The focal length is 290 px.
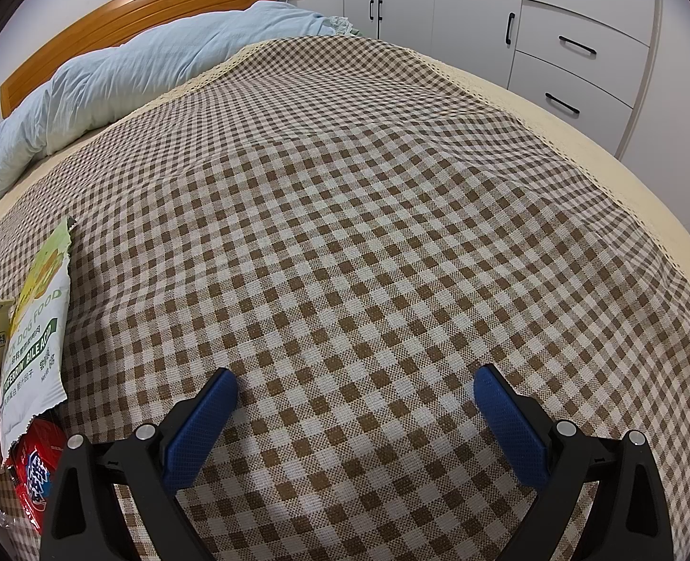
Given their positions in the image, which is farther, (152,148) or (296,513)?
(152,148)

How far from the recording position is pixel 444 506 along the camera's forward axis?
72mm

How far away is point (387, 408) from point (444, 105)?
0.934 feet

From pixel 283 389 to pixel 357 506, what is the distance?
1.98 inches

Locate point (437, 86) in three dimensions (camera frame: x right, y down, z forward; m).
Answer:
(0.113, -0.243, 0.294)

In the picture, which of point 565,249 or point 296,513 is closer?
point 296,513

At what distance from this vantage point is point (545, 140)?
221 mm

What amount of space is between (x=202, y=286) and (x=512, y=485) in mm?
158

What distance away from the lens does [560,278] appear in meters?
0.123

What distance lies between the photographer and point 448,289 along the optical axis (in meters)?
0.125

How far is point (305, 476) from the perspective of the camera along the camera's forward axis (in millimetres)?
82

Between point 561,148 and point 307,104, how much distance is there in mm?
266

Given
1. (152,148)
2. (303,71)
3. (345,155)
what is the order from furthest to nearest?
(303,71), (152,148), (345,155)

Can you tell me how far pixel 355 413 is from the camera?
9.5cm

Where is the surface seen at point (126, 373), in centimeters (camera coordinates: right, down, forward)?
(-10.3, 4.3, 10.4)

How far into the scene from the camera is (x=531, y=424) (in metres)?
0.058

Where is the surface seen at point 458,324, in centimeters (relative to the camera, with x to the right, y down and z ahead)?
(4.7, 1.8, 11.4)

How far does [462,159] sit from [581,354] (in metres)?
0.150

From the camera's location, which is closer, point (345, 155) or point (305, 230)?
point (305, 230)

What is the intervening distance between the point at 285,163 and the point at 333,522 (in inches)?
7.70

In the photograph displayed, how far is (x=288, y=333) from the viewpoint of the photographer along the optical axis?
0.379ft

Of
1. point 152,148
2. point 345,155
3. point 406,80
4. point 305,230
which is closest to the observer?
point 305,230

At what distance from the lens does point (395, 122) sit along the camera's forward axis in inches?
8.43
